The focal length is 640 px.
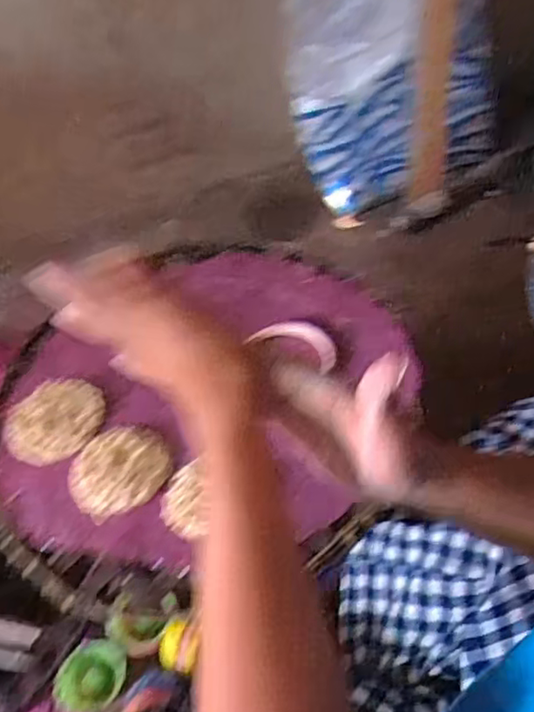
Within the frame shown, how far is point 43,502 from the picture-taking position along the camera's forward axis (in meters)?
0.525

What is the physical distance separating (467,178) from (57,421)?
2.303 feet

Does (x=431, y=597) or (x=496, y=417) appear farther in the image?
(x=496, y=417)

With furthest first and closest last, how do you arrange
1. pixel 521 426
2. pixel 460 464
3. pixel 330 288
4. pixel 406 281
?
1. pixel 406 281
2. pixel 330 288
3. pixel 521 426
4. pixel 460 464

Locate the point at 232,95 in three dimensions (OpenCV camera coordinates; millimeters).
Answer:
(-54, -411, 1032)

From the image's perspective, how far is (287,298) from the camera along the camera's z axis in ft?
2.025

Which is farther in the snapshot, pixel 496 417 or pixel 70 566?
pixel 496 417

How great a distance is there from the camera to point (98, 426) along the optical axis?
55.6 cm

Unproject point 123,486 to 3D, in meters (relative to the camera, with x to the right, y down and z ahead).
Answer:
(-0.116, 0.106, 0.516)

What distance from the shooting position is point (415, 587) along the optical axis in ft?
1.688

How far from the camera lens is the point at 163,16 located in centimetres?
92.4

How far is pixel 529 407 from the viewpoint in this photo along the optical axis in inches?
21.69

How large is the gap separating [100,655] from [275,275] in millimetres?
412

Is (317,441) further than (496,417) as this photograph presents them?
No

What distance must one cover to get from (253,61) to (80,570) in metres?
0.791

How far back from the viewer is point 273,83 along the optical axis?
3.355 feet

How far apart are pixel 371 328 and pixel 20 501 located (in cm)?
33.5

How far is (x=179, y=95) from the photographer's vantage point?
1.044 metres

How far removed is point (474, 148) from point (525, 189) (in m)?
0.099

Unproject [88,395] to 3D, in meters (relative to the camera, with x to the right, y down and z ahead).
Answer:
(-0.162, 0.036, 0.584)

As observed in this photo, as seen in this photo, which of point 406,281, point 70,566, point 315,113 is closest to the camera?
point 70,566

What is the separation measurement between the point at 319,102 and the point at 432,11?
0.593 feet

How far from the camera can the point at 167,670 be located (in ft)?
1.904
